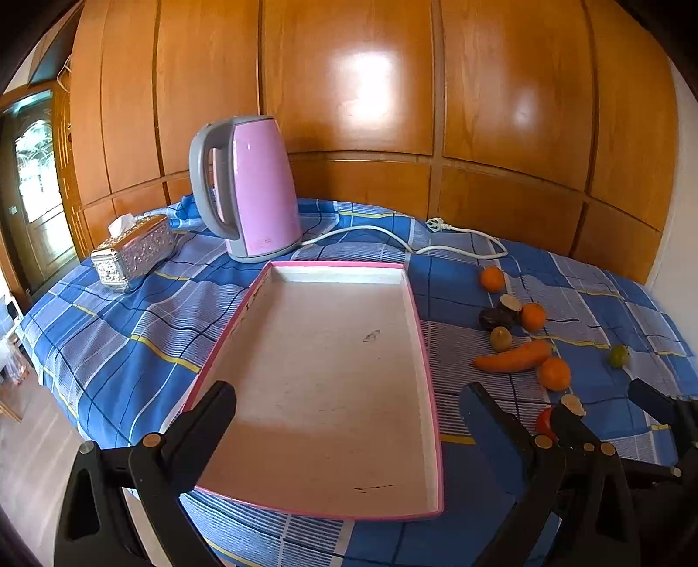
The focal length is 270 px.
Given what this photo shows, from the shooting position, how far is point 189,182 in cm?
60.7

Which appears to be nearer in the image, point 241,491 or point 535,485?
point 535,485

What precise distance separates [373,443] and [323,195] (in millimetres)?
521

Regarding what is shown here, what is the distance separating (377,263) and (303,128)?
1.234ft

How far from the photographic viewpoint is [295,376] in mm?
233

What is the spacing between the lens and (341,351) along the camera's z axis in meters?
0.260

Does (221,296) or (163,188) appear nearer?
(221,296)

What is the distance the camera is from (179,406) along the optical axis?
0.196 meters

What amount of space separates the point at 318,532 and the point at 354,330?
0.655 ft

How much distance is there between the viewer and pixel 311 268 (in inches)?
14.04

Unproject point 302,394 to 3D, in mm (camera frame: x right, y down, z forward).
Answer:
(-38, 77, 217)

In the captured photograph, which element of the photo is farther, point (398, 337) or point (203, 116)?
point (203, 116)

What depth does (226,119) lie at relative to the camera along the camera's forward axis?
0.946 feet

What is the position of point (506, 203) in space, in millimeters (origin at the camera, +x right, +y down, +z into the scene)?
(342, -215, 472)

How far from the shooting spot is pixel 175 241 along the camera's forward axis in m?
0.493

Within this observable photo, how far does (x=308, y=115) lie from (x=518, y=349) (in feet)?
1.851

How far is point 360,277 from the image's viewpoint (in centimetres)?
35.2
